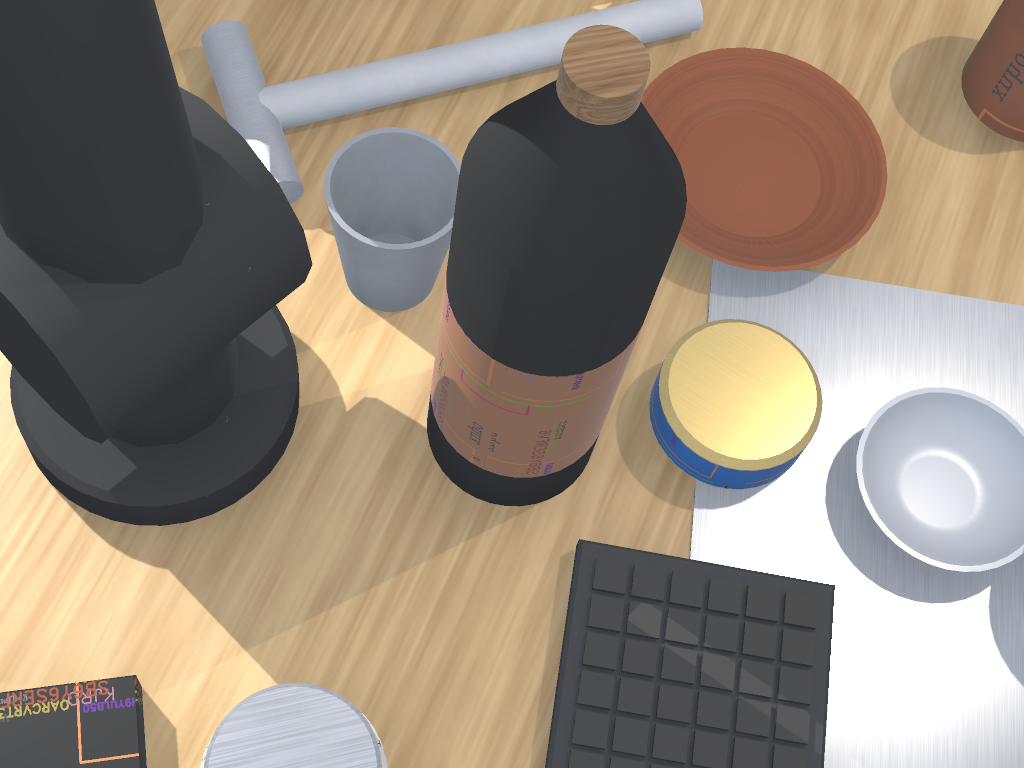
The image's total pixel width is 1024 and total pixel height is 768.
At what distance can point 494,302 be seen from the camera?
0.59m

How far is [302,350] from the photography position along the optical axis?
0.80 metres

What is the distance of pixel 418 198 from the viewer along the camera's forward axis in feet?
2.62

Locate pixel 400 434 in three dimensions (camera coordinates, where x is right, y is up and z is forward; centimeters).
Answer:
(-5.7, -2.6, 78.2)

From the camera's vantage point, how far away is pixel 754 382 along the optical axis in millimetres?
775

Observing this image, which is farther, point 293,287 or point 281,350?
point 281,350

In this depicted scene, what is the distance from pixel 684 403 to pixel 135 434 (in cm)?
26.9

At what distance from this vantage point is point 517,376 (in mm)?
637

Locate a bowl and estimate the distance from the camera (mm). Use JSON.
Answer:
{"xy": [945, 478], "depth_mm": 797}

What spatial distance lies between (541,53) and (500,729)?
383 millimetres

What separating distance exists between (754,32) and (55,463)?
1.584 feet

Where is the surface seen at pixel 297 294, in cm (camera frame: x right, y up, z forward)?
(-11.4, 4.8, 81.0)

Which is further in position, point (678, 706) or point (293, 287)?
point (678, 706)

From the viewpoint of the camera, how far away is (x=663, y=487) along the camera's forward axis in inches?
30.90

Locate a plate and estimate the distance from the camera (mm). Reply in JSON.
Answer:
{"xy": [768, 158], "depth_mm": 872}

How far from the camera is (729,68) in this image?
2.884 ft

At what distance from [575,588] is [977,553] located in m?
0.21

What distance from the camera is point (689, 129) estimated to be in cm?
87.3

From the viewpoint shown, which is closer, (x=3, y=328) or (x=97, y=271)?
(x=97, y=271)
